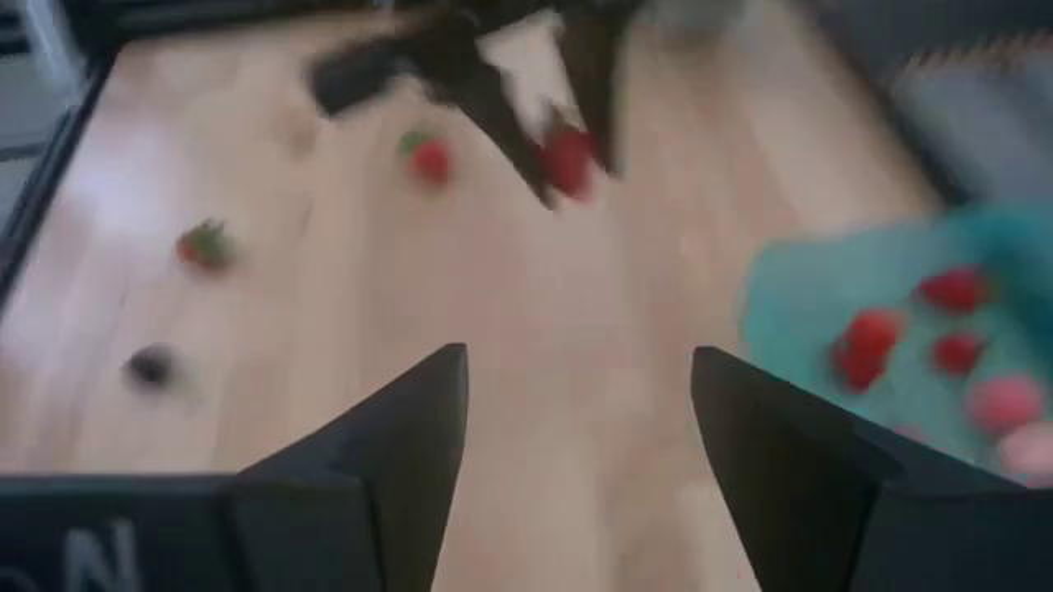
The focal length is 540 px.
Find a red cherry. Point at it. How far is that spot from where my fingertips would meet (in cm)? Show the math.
Where the fingertips would meet: pixel (577, 384), depth ≈ 10.9 cm
Red cherry: pixel (960, 346), depth ≈ 32.2 cm
Forward = object depth − fingertip depth = 32.2 − 10.9 = 21.3 cm
Right of the fingertips ≈ 25.4 cm
Down from the fingertips ≈ 1.4 cm
Straight-line distance = √(forward² + right² + down²) = √(21.3² + 25.4² + 1.4²) = 33.2 cm
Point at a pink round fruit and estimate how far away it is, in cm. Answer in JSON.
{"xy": [1004, 405], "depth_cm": 29.4}
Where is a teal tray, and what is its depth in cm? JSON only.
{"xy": [825, 278], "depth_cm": 34.5}
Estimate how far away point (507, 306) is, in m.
0.376
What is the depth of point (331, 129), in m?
0.487
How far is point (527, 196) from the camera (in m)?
0.428
